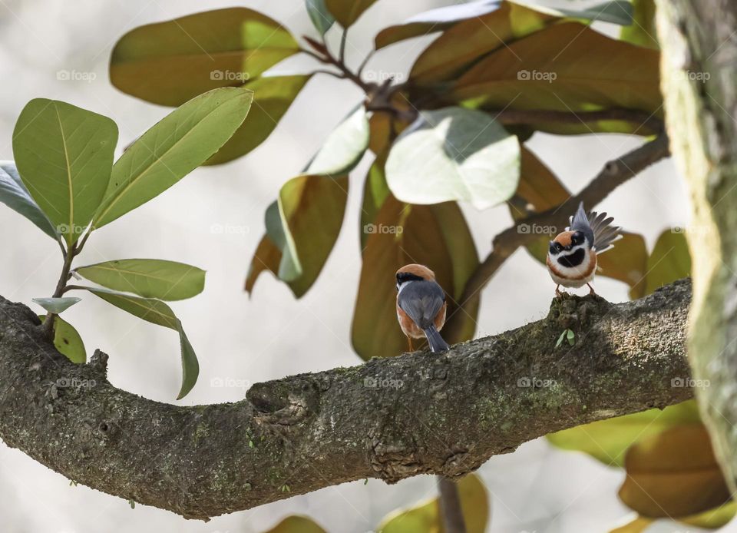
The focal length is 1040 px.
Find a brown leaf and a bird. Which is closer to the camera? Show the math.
Brown leaf: at (673, 474), depth ≈ 114.4 cm
Bird: at (580, 249), depth ≈ 84.3 cm
Compare the depths: 84.3 < 114.4
Closer to the camera: bird
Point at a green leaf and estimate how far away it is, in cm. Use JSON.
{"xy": [566, 77], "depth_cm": 114.3}
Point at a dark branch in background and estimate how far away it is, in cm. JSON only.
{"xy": [560, 214], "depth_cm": 113.4}
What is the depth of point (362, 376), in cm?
80.5
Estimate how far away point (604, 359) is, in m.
0.738
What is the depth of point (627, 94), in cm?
114.4
